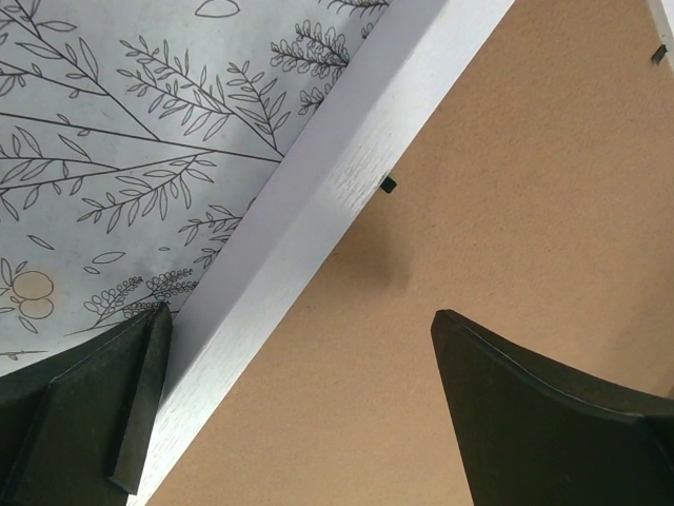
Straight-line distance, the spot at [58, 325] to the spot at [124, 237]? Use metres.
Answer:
0.035 m
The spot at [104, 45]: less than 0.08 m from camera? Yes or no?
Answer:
no
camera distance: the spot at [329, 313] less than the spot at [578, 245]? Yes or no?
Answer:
yes
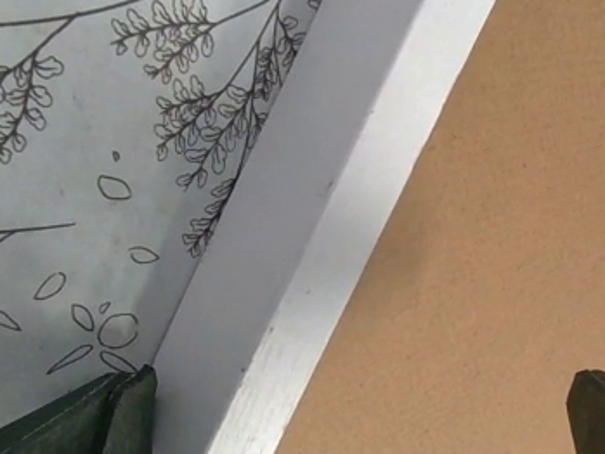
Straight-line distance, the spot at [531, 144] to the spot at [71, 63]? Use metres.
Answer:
0.112 m
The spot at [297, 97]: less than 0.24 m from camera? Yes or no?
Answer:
yes
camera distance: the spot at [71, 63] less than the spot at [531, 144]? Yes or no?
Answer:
yes
